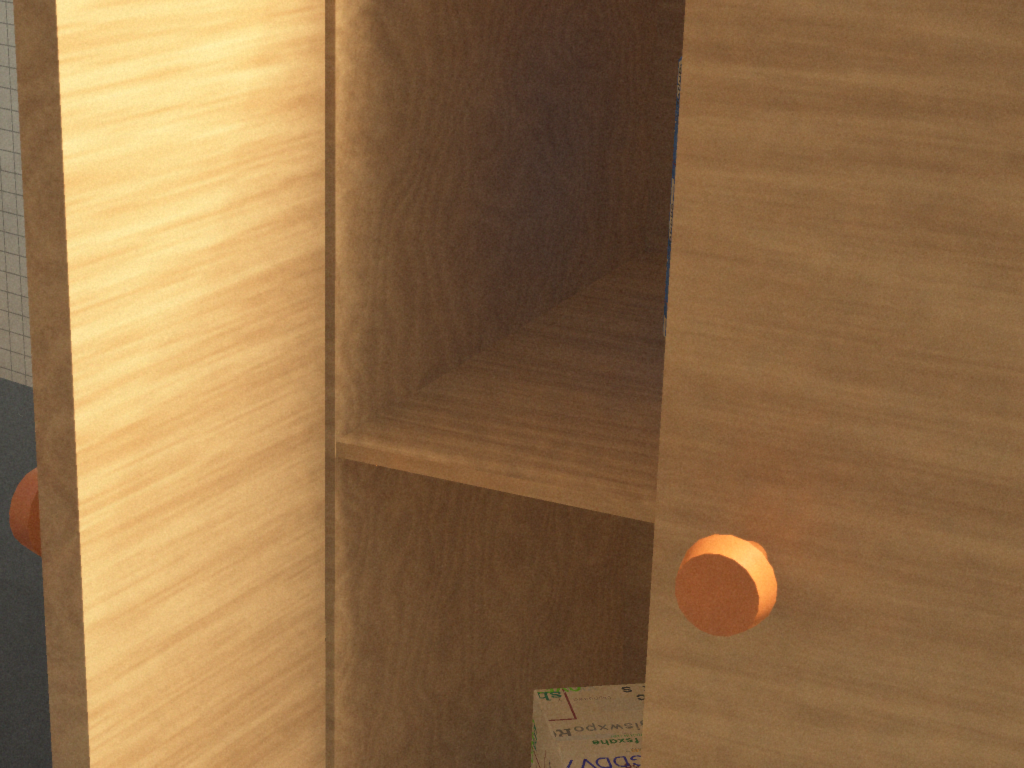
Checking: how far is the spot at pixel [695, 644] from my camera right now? About 0.570 m
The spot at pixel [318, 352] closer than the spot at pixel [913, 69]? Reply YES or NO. NO
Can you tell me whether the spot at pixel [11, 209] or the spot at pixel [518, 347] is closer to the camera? The spot at pixel [518, 347]
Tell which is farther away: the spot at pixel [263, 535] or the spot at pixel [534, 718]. The spot at pixel [534, 718]
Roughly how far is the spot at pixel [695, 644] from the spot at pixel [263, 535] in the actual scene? About 0.135 m
